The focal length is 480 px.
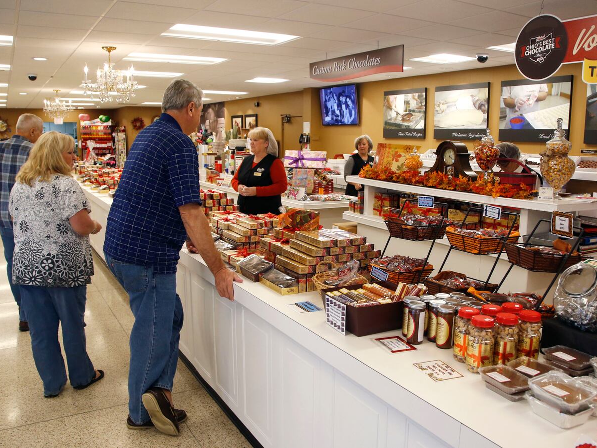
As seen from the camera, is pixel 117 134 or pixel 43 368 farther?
pixel 117 134

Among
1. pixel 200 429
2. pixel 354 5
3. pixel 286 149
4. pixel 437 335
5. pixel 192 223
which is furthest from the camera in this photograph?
pixel 286 149

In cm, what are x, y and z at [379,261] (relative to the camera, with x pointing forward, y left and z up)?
(267, -45, -21)

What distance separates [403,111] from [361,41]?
3729 mm

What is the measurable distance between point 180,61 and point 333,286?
303 inches

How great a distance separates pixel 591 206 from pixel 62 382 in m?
3.93

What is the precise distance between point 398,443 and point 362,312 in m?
0.52

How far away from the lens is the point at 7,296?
557 centimetres

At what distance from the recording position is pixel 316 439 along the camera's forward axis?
2.16 m

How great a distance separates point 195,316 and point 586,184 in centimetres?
629

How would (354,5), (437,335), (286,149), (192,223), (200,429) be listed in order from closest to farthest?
(437,335) → (192,223) → (200,429) → (354,5) → (286,149)

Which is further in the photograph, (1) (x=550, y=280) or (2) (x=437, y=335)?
(1) (x=550, y=280)

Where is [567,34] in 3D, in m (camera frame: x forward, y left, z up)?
(3.91, -2.20, 1.55)

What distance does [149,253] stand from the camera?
2588mm

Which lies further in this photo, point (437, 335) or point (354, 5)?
point (354, 5)

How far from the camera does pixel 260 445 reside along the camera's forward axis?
8.96 ft

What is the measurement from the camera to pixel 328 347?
1971 mm

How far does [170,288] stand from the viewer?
9.02 ft

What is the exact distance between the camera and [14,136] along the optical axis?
4315 millimetres

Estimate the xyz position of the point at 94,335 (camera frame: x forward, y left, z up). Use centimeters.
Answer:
(444, 186, -102)

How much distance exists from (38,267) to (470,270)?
3229 millimetres

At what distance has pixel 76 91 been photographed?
48.3ft

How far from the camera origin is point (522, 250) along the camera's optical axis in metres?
2.08
